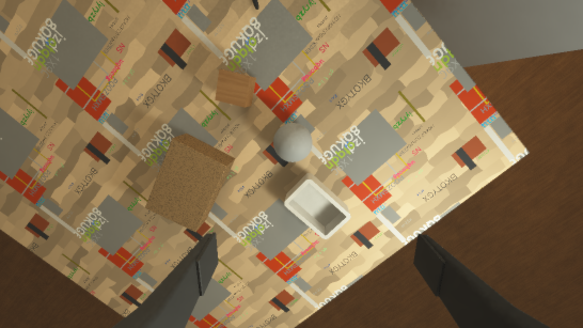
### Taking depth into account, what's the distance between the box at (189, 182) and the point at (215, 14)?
About 24.7 centimeters.

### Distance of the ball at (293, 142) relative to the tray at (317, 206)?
About 13.9 centimeters.

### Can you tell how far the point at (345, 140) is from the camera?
About 40.9 centimeters.

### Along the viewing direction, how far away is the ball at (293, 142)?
About 35.7 centimeters.

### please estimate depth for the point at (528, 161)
About 108.0 centimeters.

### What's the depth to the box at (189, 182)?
About 39.9 centimeters.

